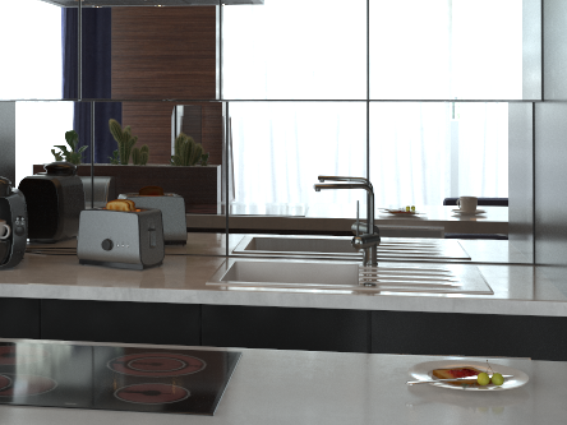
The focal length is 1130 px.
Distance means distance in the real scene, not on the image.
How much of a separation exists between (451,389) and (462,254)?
68.3 inches

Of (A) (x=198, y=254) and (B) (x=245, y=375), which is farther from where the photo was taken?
(A) (x=198, y=254)

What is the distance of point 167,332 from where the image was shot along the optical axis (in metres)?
3.45

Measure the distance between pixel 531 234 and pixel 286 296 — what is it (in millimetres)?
1061

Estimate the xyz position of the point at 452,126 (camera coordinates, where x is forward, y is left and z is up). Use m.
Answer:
(3.99, -0.58, 0.30)

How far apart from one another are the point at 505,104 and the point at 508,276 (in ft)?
2.00

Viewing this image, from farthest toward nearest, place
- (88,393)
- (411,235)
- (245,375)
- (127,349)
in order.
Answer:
(411,235) > (127,349) > (245,375) > (88,393)

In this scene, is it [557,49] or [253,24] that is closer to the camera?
[557,49]

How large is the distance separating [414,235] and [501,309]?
75 centimetres

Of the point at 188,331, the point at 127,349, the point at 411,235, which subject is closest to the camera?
the point at 127,349

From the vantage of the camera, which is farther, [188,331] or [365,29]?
[365,29]

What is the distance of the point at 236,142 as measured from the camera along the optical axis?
4.05 metres

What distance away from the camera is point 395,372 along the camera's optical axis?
97.1 inches

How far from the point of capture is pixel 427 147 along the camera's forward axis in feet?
13.1

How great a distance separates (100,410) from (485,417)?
700mm

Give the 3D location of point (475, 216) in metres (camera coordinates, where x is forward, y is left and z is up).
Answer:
(4.02, -0.66, -0.01)

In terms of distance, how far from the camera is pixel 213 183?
13.3ft

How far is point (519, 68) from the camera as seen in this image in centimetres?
376

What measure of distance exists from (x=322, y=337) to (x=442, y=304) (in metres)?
0.36

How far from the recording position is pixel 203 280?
3.58 metres

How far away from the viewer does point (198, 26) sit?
382cm

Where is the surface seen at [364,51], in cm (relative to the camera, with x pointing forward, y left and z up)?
(379, -27, 54)

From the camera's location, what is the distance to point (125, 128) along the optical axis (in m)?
4.07
